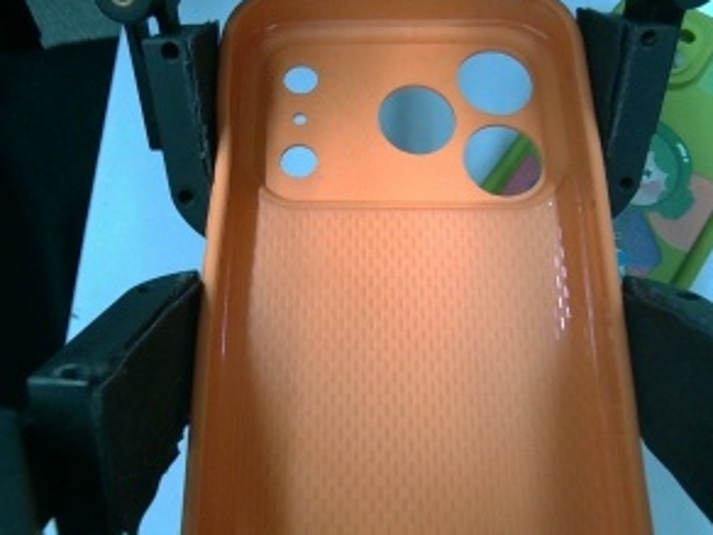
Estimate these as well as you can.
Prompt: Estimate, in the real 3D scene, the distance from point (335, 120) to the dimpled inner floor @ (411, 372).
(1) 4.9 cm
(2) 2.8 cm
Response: 1

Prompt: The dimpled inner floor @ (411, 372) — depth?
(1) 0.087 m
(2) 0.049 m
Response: 1

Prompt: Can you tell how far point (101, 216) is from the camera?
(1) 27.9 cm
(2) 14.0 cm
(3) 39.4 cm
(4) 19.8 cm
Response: 4

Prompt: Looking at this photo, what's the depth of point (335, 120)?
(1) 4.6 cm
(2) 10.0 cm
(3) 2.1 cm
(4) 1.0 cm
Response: 2

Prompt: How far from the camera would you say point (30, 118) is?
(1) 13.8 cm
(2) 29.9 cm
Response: 2

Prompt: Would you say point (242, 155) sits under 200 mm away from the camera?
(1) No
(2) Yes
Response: 2

